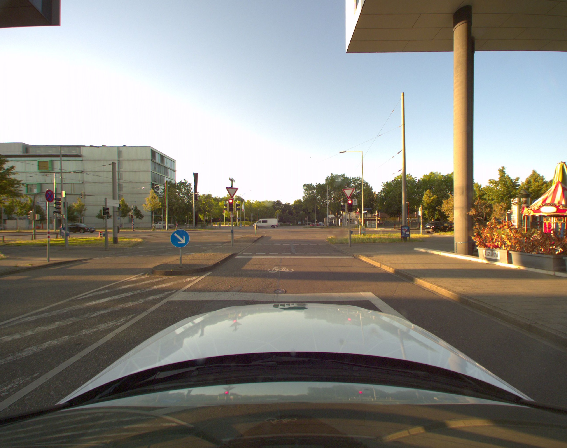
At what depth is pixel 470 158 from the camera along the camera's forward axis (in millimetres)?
9208

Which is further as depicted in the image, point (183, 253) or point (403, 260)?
point (183, 253)

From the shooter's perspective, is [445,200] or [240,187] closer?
[445,200]

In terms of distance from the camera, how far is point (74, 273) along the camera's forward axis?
24.3 feet

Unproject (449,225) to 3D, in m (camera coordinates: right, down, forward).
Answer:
(8.08, 0.12, 10.59)

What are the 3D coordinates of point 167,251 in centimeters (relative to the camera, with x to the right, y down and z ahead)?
(-712, 171, 1262)

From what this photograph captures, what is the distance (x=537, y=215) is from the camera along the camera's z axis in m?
7.39

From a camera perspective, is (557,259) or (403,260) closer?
(557,259)

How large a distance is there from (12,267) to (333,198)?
207 ft

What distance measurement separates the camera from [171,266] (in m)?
7.18

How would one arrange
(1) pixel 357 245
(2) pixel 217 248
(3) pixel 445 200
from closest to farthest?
(3) pixel 445 200, (2) pixel 217 248, (1) pixel 357 245

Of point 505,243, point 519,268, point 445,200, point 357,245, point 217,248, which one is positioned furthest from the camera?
point 357,245

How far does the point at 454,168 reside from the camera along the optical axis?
954 centimetres

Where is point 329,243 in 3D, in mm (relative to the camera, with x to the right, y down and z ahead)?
(3403, 1608, 16957)

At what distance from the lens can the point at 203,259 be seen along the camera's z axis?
28.5ft

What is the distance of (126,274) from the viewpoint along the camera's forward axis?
22.3 ft

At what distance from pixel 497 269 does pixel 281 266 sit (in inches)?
259

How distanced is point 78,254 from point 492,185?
121ft

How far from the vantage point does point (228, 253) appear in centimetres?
1008

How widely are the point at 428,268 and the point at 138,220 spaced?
3206 inches

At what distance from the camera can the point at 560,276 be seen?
5306mm

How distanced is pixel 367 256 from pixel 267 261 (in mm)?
4417

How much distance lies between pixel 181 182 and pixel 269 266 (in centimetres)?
7566
